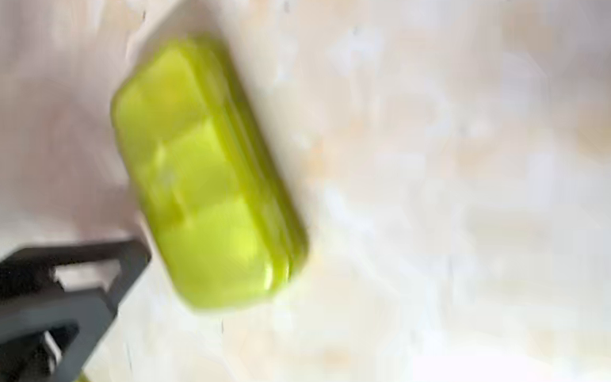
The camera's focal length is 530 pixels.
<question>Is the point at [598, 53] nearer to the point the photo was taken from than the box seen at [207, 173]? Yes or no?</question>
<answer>yes</answer>
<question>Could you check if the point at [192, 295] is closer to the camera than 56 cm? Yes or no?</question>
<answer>yes</answer>
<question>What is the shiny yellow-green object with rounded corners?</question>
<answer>a plastic box</answer>
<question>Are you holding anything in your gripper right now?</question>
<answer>No, I don't appear to be holding anything, though my gripper's tip is right beside the yellow-green box.</answer>
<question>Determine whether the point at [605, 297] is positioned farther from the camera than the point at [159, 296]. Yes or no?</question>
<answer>no</answer>
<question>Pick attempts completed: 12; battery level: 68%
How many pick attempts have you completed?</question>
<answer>12 pick attempts</answer>
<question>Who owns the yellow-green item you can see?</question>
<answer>I can't tell who owns it from the photo.</answer>
